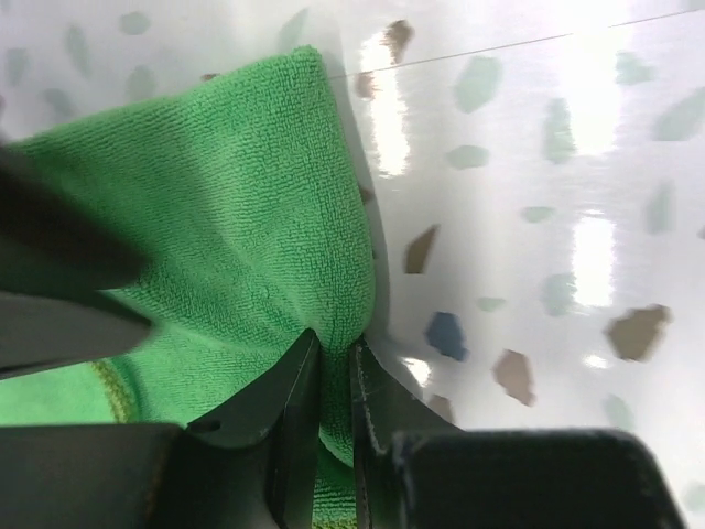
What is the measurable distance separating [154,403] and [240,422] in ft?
0.410

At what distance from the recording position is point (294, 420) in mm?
82

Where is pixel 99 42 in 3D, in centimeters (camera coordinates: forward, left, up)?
(14.6, 8.9, 7.8)

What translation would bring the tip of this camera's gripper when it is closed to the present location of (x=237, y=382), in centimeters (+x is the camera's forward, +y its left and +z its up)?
(1.3, 3.8, -1.9)

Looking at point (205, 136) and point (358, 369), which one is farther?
point (205, 136)

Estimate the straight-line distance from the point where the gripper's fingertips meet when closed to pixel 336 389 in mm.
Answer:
18

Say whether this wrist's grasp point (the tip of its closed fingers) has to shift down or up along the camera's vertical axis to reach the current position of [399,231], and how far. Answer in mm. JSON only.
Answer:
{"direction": "up", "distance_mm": 36}

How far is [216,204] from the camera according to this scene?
0.451 feet

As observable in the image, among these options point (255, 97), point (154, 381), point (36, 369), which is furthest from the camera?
point (154, 381)

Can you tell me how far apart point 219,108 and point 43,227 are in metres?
0.058

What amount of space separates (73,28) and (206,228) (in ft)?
0.282

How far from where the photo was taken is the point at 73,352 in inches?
4.18

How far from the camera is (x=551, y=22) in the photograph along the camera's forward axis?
111mm

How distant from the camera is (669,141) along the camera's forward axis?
0.112 m

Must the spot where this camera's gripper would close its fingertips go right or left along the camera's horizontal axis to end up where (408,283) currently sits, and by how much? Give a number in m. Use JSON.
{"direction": "right", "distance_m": 0.024}

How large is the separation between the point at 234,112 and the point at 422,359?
10.1 centimetres

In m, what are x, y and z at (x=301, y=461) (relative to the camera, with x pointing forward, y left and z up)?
(0.092, 0.013, -0.042)

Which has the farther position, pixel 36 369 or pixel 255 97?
pixel 255 97

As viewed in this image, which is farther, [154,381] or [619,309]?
[154,381]

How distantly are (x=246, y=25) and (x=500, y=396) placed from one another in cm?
14.6

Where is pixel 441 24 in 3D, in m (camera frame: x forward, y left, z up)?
(0.118, -0.023, 0.067)

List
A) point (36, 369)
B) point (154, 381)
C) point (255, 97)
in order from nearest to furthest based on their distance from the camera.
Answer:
point (36, 369), point (255, 97), point (154, 381)

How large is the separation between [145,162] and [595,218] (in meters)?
0.134

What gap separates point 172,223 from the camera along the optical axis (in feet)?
0.451

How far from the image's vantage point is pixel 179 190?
0.135 m

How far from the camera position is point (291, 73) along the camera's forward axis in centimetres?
12.4

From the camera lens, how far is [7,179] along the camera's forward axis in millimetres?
102
